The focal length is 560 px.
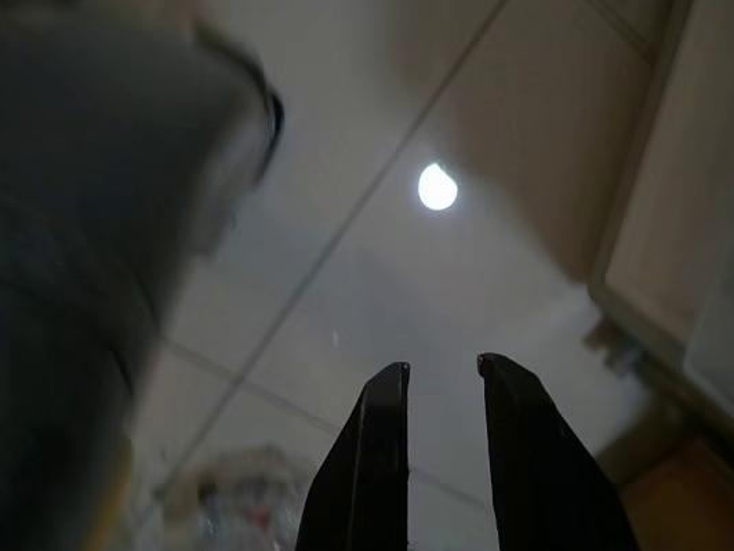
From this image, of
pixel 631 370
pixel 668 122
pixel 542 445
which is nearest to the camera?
pixel 542 445

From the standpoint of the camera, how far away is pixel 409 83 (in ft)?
1.843

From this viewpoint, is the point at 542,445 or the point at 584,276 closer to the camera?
the point at 542,445

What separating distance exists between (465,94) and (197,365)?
42.6 cm

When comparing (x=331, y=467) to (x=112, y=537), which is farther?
(x=112, y=537)

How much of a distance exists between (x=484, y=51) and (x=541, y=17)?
0.210 ft

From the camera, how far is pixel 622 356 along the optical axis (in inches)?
26.20

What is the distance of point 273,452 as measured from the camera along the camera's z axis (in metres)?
0.694

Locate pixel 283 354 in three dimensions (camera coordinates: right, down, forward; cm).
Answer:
(-9.6, 9.1, 65.9)

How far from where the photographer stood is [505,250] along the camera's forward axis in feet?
2.003

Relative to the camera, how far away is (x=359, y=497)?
7.3cm

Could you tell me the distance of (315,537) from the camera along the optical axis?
70 mm

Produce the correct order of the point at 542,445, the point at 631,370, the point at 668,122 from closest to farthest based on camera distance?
the point at 542,445
the point at 668,122
the point at 631,370

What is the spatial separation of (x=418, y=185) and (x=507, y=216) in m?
0.102

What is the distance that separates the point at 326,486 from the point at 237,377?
0.614 metres

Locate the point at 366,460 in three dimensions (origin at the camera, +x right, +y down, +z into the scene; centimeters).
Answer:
(0.0, 2.6, 7.8)

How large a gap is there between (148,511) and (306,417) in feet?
0.795

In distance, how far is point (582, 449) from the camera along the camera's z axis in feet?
0.261

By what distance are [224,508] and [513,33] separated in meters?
0.633

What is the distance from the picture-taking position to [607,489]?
74 millimetres

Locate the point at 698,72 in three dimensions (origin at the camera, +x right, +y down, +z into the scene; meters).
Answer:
(0.299, -0.183, 0.486)

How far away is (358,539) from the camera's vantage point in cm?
6.8

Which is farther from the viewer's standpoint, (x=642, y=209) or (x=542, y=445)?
(x=642, y=209)
